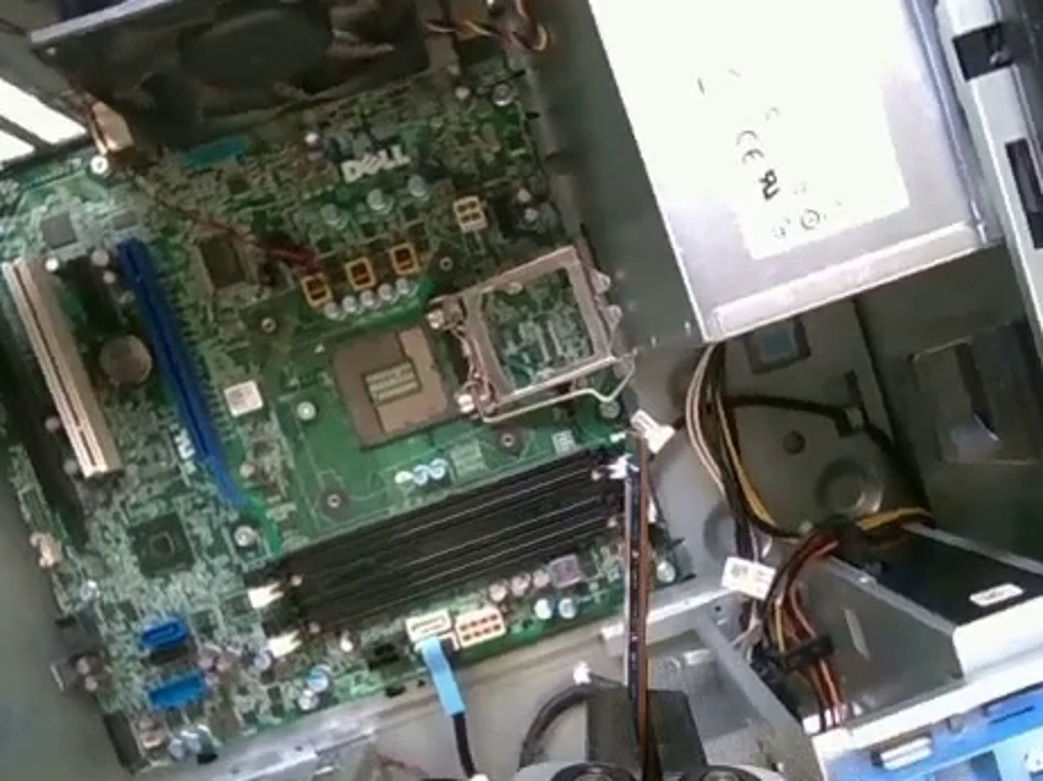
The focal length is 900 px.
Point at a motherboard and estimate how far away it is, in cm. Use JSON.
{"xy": [294, 369], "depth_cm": 36.0}
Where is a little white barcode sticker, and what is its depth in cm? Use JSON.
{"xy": [746, 576], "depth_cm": 35.4}
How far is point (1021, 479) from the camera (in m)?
0.27
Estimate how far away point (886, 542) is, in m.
0.33
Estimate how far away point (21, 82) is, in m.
0.29
